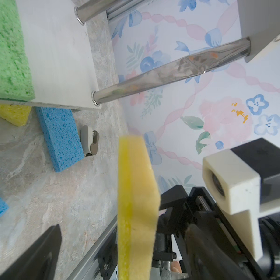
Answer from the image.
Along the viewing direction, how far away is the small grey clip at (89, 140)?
34.9 centimetres

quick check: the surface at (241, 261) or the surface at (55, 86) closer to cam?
the surface at (241, 261)

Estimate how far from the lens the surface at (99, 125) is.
44.0 centimetres

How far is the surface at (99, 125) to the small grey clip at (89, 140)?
9.9 centimetres

